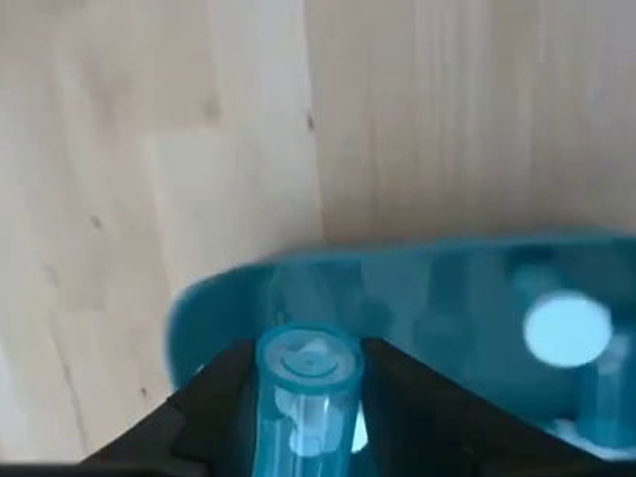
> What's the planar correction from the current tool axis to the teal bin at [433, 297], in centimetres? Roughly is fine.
right 7 centimetres and down 4 centimetres
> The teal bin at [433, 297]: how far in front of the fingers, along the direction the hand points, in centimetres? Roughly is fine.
13 centimetres
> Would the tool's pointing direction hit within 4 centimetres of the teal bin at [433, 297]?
no
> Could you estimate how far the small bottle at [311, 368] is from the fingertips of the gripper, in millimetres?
15 millimetres
